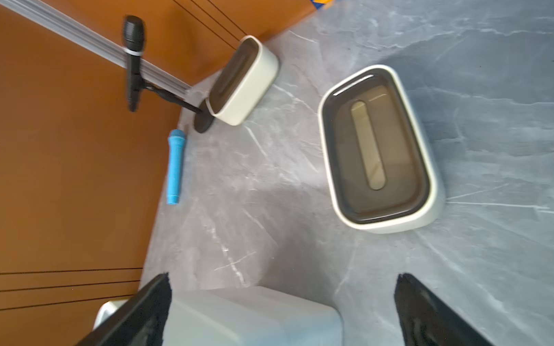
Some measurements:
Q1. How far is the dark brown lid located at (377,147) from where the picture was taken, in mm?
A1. 288

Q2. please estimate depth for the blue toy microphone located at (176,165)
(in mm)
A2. 746

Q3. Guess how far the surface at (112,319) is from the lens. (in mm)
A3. 71

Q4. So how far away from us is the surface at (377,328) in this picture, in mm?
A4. 302

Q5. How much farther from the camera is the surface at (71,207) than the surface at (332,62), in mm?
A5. 228

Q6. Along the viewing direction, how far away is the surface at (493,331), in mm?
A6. 233

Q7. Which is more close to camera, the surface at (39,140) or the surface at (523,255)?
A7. surface at (523,255)

